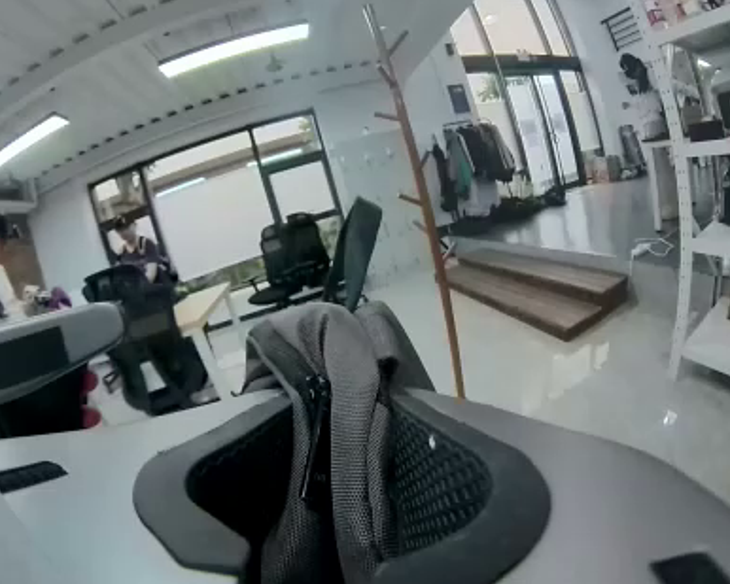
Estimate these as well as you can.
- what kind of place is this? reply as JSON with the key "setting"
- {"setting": "indoor office or workshop"}
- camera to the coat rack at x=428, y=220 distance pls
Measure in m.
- Roughly 0.91 m.
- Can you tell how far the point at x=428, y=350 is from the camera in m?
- Roughly 2.09 m.
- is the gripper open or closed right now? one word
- Closed
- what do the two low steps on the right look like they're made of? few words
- Wood, brown planks
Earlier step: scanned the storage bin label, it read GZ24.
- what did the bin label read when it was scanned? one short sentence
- The bin label read GZ24.
